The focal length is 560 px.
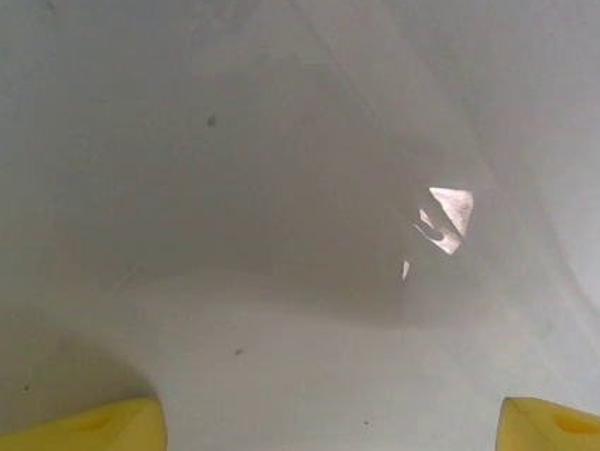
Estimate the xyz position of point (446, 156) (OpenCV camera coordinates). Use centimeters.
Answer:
(2.4, -1.1, 8.9)

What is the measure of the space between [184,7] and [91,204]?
2.9cm

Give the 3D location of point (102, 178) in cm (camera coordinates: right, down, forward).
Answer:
(-2.7, -0.6, 7.6)

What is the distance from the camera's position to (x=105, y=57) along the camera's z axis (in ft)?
0.23

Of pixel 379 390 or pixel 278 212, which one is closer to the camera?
pixel 278 212

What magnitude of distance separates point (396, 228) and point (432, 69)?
0.03 meters

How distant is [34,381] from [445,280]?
7.0 centimetres

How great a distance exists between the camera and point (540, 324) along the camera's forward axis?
0.11 metres

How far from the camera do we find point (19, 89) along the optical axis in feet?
0.22

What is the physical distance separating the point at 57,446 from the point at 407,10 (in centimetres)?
7.6

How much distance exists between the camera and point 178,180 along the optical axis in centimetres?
7.9

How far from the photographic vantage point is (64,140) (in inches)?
2.83

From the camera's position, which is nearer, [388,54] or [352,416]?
[388,54]

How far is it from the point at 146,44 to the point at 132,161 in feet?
0.05

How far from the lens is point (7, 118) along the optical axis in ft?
0.23

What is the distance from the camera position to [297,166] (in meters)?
0.08

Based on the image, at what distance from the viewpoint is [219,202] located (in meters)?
0.08

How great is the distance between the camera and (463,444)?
124mm

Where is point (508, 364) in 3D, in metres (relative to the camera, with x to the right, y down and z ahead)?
(0.045, 0.029, 0.116)
